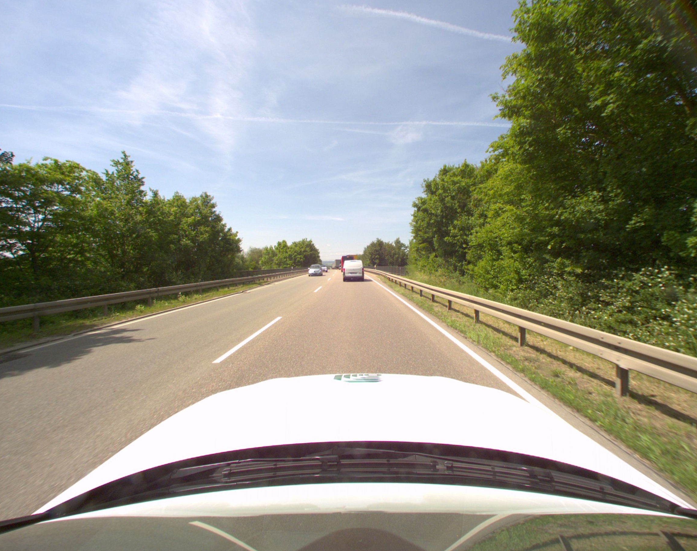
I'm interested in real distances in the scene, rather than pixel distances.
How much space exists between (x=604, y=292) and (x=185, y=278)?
2199cm

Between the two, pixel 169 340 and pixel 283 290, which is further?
pixel 283 290

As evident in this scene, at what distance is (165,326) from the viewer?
800cm

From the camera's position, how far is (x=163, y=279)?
55.8 ft

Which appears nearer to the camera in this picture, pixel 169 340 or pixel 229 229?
pixel 169 340

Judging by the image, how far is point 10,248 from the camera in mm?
11536

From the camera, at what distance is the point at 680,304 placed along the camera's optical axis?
4760 mm

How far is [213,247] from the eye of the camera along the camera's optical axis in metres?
25.5

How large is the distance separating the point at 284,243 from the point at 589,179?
73.6m

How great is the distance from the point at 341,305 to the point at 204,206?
17724 mm

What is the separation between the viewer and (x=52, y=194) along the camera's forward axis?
9.84 m

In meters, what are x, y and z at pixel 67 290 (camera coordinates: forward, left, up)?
(11.69, 10.92, -0.55)

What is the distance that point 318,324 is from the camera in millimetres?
7487

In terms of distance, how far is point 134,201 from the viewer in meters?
15.9

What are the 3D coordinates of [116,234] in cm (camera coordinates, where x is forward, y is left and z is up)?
(1453, 1136, 198)

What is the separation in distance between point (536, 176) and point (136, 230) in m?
19.2

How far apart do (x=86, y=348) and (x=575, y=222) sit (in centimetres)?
1046

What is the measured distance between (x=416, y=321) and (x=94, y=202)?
1511 cm

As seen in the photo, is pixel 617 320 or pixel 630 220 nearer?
pixel 630 220

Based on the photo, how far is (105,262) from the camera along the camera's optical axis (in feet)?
54.0

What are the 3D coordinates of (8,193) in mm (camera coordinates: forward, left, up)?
(9780, 11180, 2679)

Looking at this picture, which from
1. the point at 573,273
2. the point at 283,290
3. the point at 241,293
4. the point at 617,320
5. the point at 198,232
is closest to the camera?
the point at 617,320

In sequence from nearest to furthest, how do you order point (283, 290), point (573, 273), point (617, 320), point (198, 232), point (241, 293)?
1. point (617, 320)
2. point (573, 273)
3. point (241, 293)
4. point (283, 290)
5. point (198, 232)
